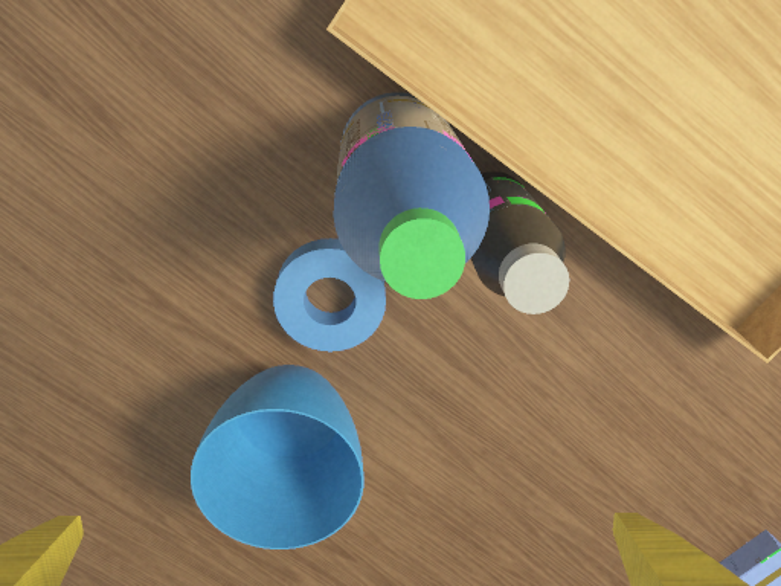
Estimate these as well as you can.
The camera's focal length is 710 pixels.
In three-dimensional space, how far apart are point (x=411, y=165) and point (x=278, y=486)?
276 mm
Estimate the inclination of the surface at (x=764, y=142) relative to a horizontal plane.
0 deg
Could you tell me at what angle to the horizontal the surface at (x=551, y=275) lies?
0 deg
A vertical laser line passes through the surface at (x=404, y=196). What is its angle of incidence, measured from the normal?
61 deg
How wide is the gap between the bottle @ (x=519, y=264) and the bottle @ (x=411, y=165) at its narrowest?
12 mm
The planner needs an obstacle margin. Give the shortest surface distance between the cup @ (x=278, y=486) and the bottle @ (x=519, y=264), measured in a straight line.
117 mm
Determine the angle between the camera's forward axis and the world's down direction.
23 deg
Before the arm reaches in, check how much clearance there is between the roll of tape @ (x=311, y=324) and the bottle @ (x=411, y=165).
30 mm
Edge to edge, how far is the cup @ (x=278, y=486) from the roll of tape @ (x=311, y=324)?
17 mm
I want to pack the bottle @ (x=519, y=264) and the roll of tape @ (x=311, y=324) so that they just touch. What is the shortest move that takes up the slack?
55 mm
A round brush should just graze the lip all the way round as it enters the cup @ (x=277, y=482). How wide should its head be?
96 mm
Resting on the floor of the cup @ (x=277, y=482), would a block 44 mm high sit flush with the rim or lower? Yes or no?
Yes
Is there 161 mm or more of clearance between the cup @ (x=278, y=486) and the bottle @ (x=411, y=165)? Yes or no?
No
